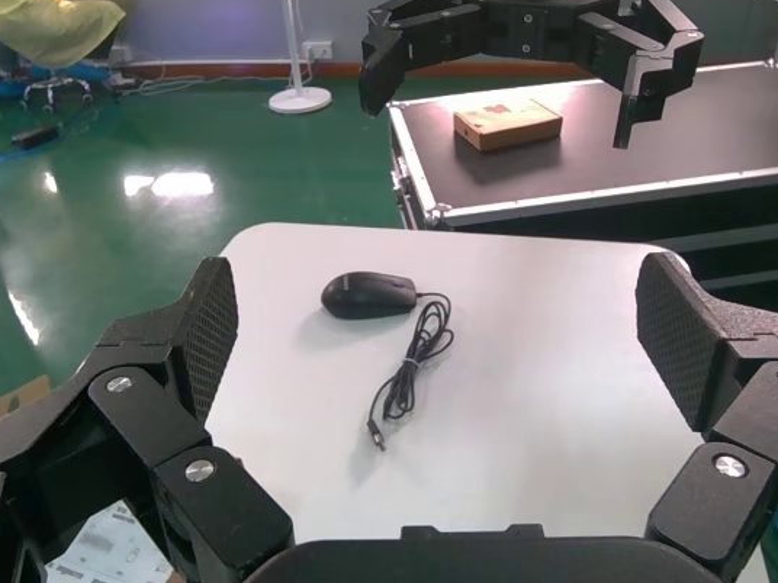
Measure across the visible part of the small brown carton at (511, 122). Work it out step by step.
Actual span ≈ 27.1 cm
Edges: (456, 133), (557, 113)
Span in pixels = √((557 − 456)² + (133 − 113)²) = 103 px
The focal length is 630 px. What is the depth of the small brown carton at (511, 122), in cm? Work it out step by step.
Distance from the camera = focal length × actual span / span in pixels = 630 × 27.1 / 103 = 165.8 cm
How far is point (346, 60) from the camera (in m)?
3.503
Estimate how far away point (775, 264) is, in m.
1.575
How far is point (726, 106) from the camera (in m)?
1.781
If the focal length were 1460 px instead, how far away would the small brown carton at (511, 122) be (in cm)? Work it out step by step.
Distance from the camera = focal length × actual span / span in pixels = 1460 × 27.1 / 103 = 384.1 cm
